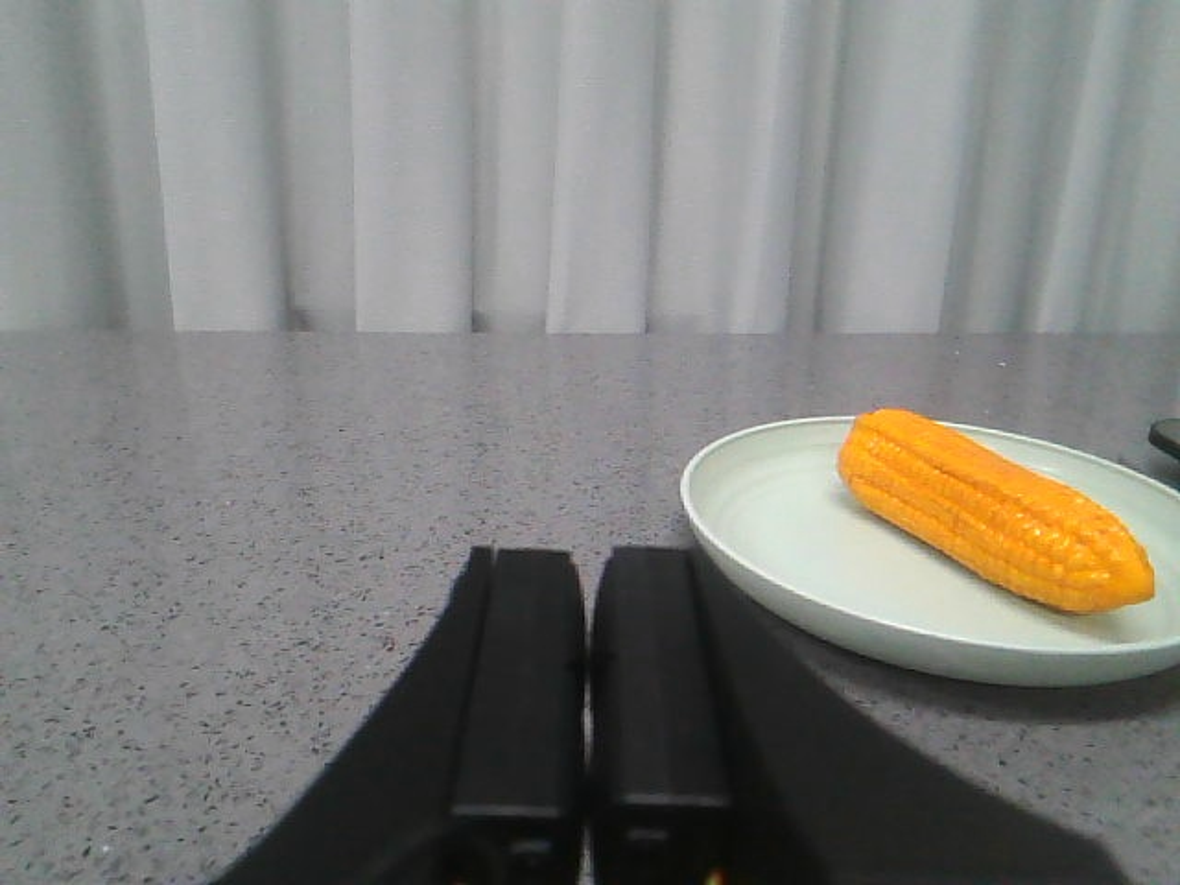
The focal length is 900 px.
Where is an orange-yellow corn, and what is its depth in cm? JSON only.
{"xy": [1014, 524], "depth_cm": 31.3}
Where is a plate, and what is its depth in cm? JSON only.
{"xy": [771, 511], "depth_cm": 38.9}
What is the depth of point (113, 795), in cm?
23.2
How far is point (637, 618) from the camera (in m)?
0.100
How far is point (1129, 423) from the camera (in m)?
0.523
